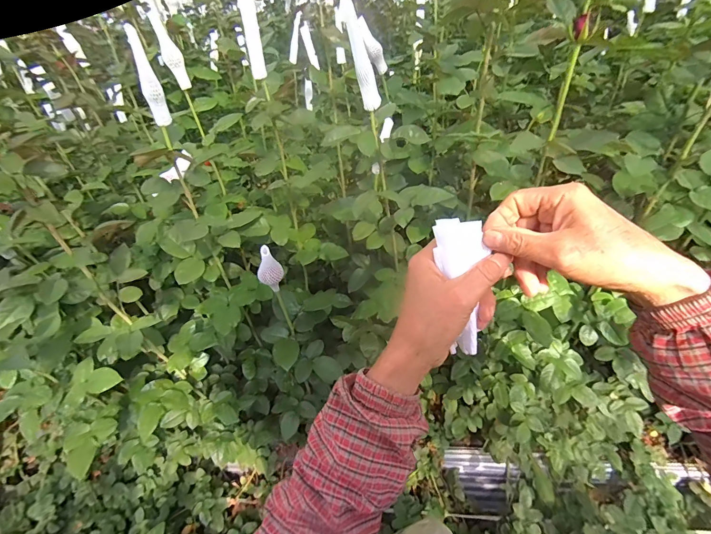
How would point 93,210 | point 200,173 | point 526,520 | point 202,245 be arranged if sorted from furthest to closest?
point 526,520 → point 93,210 → point 202,245 → point 200,173

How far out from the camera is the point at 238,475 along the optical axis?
1177 mm

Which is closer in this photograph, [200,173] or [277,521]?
[277,521]

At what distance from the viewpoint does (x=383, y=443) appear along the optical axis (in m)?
0.297

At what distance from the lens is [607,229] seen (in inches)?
10.59

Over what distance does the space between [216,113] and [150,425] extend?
0.725m

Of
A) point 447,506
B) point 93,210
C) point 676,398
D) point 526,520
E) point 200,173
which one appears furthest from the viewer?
point 447,506

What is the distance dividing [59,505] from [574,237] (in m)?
1.434

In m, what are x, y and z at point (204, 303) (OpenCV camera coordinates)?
(-0.245, 0.059, 0.575)

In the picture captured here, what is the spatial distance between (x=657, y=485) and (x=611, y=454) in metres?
0.376

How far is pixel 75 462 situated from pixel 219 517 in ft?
2.005

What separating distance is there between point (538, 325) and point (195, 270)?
0.529m

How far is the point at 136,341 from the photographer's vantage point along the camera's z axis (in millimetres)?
447

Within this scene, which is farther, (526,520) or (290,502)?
(526,520)

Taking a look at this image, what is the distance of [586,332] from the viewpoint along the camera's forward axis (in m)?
0.589

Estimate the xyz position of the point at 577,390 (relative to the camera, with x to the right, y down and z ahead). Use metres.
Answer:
(0.415, 0.233, 0.664)

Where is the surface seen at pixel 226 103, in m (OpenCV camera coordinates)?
(-0.348, -0.441, 0.949)

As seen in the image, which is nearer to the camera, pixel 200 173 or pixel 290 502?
pixel 290 502

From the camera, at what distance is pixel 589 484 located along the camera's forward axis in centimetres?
98.5

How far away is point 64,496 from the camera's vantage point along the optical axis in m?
1.027

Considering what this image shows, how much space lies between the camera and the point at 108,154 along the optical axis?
0.691 m

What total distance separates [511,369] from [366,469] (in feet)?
1.933

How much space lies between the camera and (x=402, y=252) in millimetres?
558
